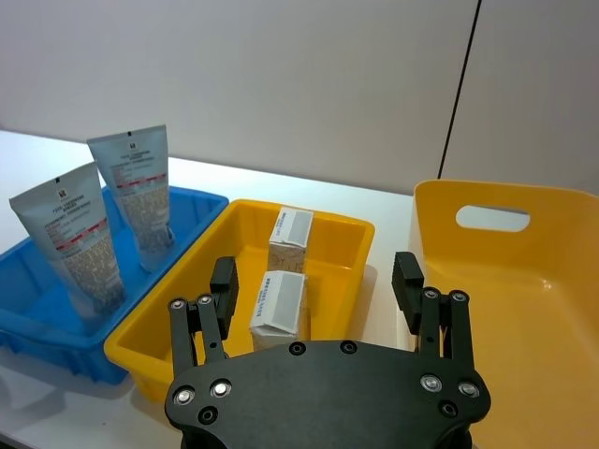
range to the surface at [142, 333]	12.3 inches
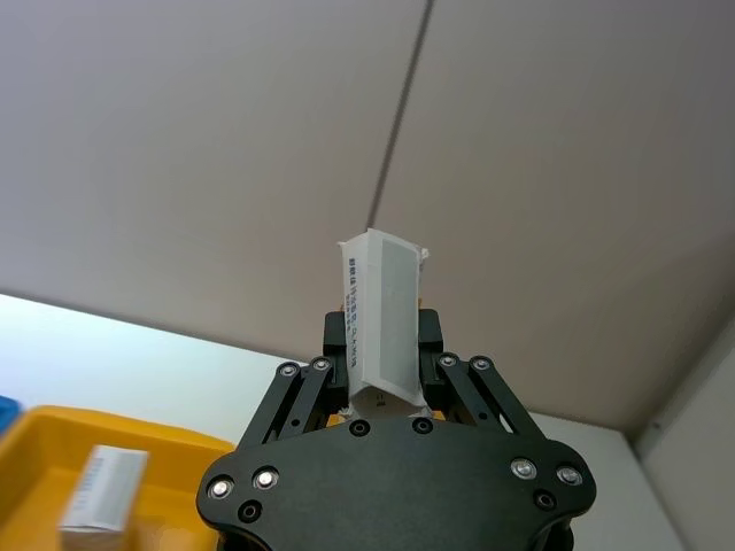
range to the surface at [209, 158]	17.9 inches
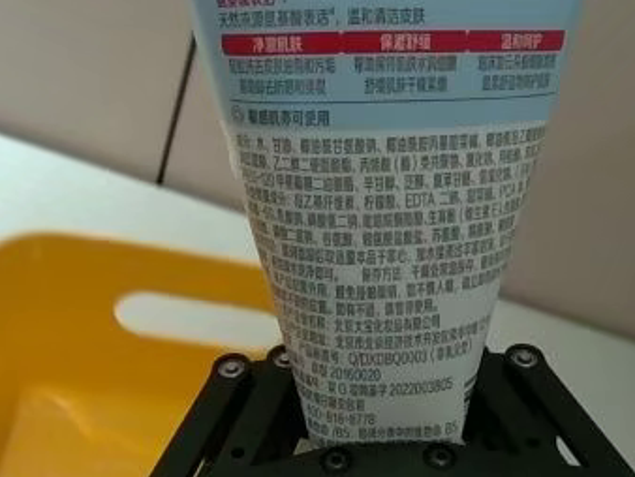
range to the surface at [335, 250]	4.2 inches
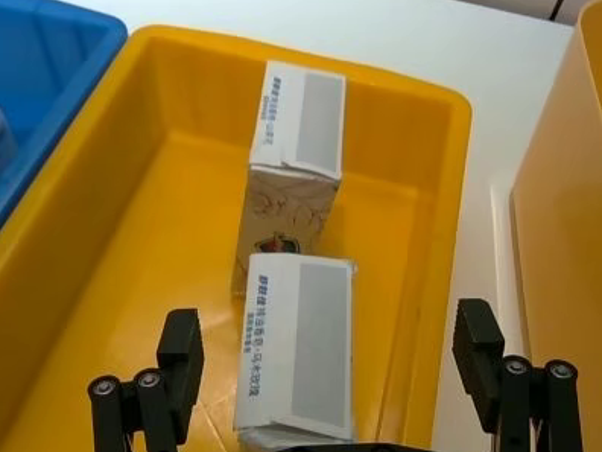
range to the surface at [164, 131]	13.7 inches
